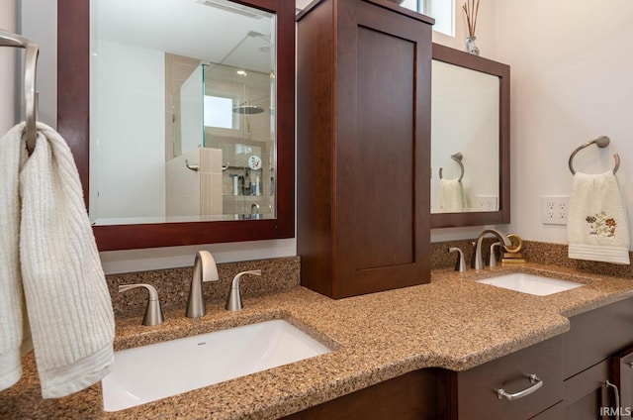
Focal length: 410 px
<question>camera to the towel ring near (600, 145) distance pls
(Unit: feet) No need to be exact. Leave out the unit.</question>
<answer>5</answer>
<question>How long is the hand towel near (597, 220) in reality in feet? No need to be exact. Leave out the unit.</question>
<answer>1</answer>
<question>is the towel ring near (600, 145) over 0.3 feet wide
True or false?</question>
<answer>True.</answer>
